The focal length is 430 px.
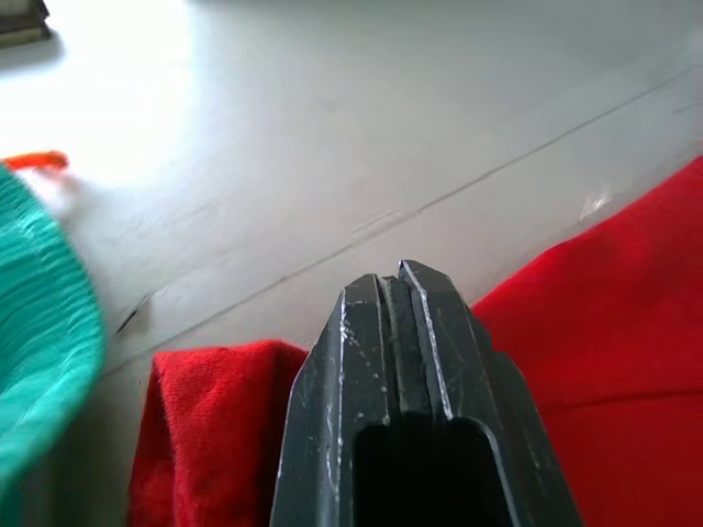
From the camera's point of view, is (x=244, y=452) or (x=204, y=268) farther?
(x=204, y=268)

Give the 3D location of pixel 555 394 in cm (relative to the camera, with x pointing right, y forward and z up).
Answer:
(4.6, 9.7, -3.0)

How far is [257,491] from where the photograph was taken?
0.072 meters

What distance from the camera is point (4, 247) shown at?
0.108 meters

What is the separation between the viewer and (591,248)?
0.430 ft

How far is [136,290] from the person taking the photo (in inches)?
4.93

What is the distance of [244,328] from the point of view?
11.9 cm

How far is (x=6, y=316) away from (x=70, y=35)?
0.590 feet

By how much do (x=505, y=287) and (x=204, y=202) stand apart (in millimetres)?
100

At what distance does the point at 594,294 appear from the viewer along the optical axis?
0.116m

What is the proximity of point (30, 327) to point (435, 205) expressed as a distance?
4.76 inches

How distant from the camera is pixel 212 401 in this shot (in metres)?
0.076

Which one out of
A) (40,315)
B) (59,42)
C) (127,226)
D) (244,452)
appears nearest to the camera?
(244,452)

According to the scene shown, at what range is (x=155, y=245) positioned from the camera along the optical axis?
135 millimetres

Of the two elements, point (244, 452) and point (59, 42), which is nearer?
point (244, 452)

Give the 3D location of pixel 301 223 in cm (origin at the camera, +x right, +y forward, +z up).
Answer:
(-1.7, 14.2, 1.3)

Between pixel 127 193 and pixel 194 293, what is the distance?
52mm

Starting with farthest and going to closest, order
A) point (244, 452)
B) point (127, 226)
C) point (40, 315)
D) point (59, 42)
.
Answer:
point (59, 42) → point (127, 226) → point (40, 315) → point (244, 452)

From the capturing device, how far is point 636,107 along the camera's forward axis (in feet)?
0.649

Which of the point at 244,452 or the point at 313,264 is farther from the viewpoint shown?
the point at 313,264

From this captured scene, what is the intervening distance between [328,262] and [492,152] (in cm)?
8.4

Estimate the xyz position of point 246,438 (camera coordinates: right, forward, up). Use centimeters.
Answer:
(-1.8, 7.4, -3.0)
